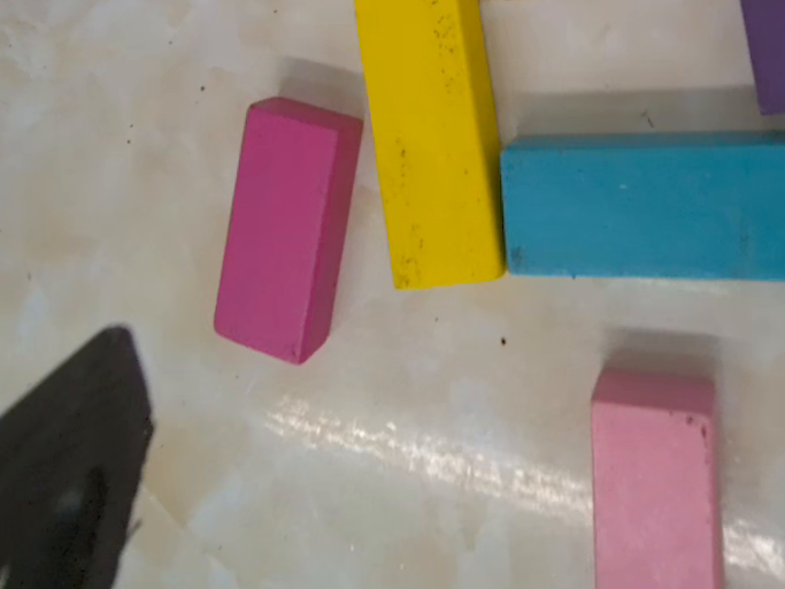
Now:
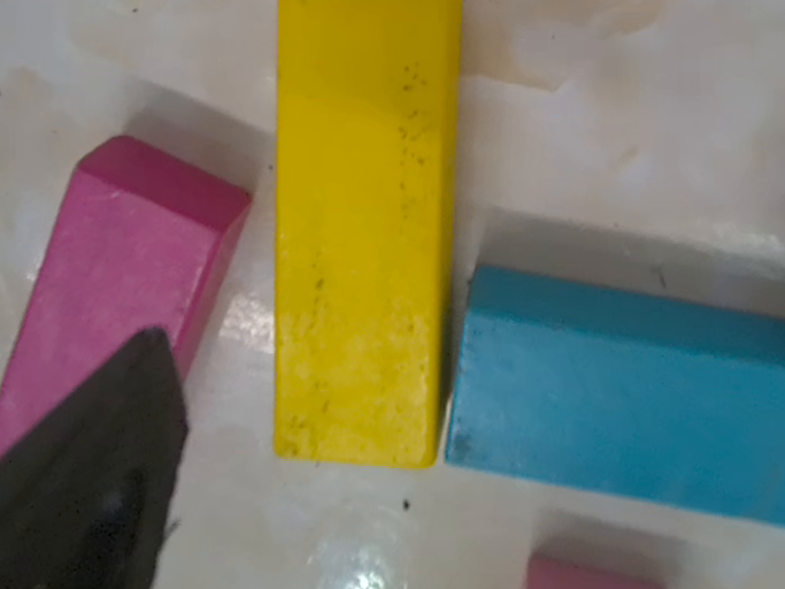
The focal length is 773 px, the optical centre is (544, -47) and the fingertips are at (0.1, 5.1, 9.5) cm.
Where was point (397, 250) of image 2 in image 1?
[448, 117]
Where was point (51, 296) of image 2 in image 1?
[240, 217]
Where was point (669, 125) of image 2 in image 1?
[628, 2]
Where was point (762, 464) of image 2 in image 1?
[735, 230]
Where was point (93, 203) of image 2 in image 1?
[259, 145]
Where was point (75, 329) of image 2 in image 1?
[258, 237]
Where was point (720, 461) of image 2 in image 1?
[706, 234]
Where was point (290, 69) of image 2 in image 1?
[362, 14]
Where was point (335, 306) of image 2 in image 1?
[415, 167]
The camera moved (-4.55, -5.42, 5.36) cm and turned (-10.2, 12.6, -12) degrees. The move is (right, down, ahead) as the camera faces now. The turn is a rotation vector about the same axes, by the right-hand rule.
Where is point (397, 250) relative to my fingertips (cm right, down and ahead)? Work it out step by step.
Same point in image 1: (448, 117)
Lens distortion: small
Without the rotation = (448, 117) rotated by (10.2, -12.6, 12) degrees = (253, -60)
Shift in y = -60 − 250 = -310 px
Pixels from centre = -60 − (-47) = -13 px
Depth = (focal length × move down − pixels from centre × move ahead) / shift = (773 × (-5.42) − (-13) × 5.36) / (-310) = (-4189.66 − (-69.68)) / (-310) = -4119.98 / (-310) = 13.3 cm
Right of the camera ≈ -2.5 cm
Down from the camera ≈ 4.8 cm
From the fingertips = (right, down, depth) − fingertips = (-2.5, 4.8, 13.3) − (0.1, 5.1, 9.5) = (-2.6, -0.3, 3.8) cm
Between the fingers? no
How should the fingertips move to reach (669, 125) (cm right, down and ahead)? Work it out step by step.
Same point in image 1: (628, 2)
Lens distortion: small
Without the rotation = (628, 2) rotated by (10.2, -12.6, 12) degrees = (461, -137)
Shift in y = -137 − 125 = -262 px
Pixels from centre = -137 − (-47) = -90 px
Depth = (focal length × move down − pixels from centre × move ahead) / shift = (773 × (-5.42) − (-90) × 5.36) / (-262) = (-4189.66 − (-482.4)) / (-262) = -3707.26 / (-262) = 14.1 cm
Right of the camera ≈ 2.3 cm
Down from the camera ≈ 2.9 cm
From the fingertips = (right, down, depth) − fingertips = (2.3, 2.9, 14.1) − (0.1, 5.1, 9.5) = (2.2, -2.2, 4.6) cm
Between the fingers? no
